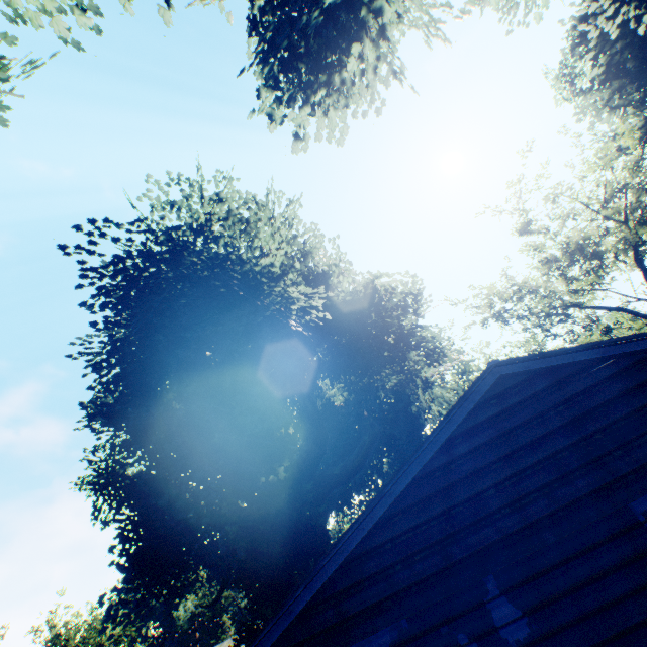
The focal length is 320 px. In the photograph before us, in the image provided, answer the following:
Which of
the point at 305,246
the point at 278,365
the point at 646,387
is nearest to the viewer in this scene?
the point at 646,387

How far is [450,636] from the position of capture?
13.4 ft

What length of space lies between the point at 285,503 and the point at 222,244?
43.7 ft

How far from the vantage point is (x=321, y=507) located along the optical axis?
57.7ft

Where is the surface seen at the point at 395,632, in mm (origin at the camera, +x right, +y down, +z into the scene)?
(957, 4087, 4281)

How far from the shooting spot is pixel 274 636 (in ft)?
14.0

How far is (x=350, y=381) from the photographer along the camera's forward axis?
1734 centimetres

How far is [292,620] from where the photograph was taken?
4.34m

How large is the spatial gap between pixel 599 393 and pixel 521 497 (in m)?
2.01

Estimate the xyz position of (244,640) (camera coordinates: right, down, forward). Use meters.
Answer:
(-3.24, 12.93, 13.20)

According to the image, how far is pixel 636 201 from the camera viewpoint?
75.6 feet

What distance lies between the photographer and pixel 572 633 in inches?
148

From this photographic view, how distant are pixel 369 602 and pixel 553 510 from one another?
284 centimetres

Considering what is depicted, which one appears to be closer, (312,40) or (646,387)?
(646,387)

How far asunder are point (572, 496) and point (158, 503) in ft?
65.9

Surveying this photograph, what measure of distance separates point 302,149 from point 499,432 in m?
10.3

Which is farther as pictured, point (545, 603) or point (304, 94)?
point (304, 94)

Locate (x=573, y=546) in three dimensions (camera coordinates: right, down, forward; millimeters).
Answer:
(3203, 2853, 4141)

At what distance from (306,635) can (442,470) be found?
302cm

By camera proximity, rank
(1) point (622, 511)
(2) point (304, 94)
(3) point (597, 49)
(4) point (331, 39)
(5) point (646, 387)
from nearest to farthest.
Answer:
(1) point (622, 511), (5) point (646, 387), (4) point (331, 39), (2) point (304, 94), (3) point (597, 49)

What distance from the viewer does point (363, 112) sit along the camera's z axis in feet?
36.6

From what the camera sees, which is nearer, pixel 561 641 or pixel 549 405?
pixel 561 641

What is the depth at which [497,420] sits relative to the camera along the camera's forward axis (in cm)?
521
